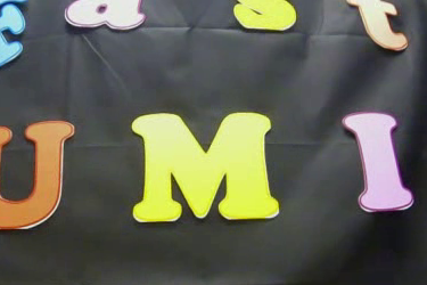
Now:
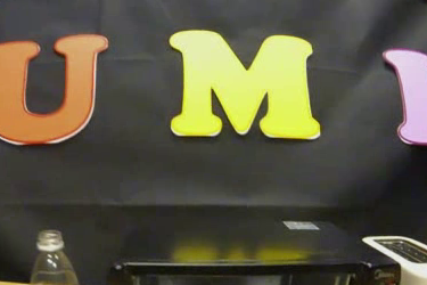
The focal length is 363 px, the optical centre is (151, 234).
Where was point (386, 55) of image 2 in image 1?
[346, 121]
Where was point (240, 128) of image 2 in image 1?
[199, 212]
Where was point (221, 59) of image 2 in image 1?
[180, 143]
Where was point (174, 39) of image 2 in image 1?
[136, 123]
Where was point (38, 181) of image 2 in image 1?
[10, 262]
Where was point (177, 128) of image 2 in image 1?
[138, 214]
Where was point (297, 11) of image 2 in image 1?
[256, 84]
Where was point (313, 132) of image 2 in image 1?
[272, 211]
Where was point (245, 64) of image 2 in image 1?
[204, 146]
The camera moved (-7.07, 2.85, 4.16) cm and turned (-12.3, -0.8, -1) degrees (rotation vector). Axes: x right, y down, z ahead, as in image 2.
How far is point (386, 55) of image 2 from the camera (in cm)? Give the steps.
Match in image 1: (346, 121)
Lens distortion: too large to triangulate
Estimated depth: about 64.5 cm
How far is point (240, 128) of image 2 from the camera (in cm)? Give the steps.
Match in image 1: (199, 212)
Lens distortion: too large to triangulate
Estimated depth: about 74.6 cm
